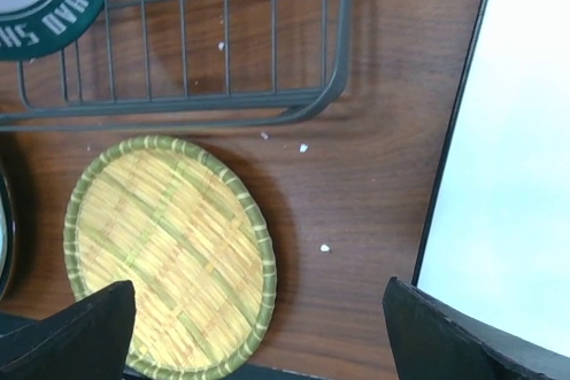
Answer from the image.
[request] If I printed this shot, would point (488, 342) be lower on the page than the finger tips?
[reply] Yes
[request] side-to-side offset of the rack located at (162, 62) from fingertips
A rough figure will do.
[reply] Left 7 centimetres
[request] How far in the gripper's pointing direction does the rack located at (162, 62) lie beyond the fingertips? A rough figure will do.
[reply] Roughly 21 centimetres
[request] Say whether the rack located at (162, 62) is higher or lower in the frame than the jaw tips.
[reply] Higher
